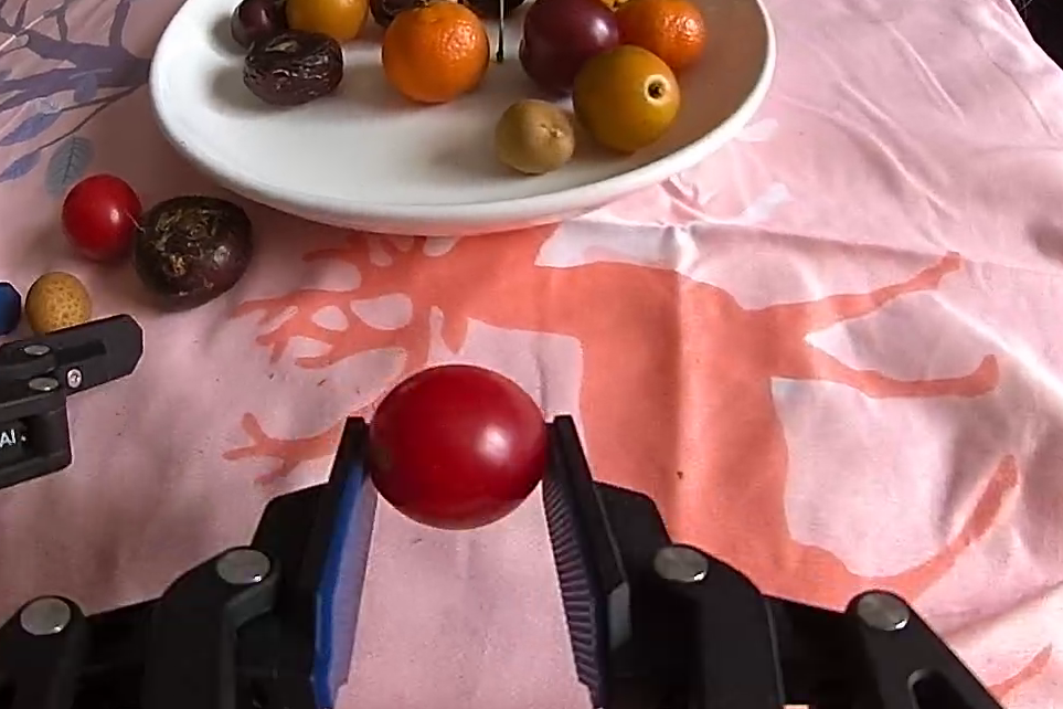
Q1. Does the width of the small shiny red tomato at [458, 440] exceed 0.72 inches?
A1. yes

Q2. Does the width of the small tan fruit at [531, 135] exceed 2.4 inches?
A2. no

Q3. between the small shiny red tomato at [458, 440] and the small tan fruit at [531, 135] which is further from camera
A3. small tan fruit

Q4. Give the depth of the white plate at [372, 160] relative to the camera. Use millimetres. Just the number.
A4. 242

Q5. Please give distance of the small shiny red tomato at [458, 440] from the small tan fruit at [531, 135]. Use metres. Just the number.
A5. 0.132

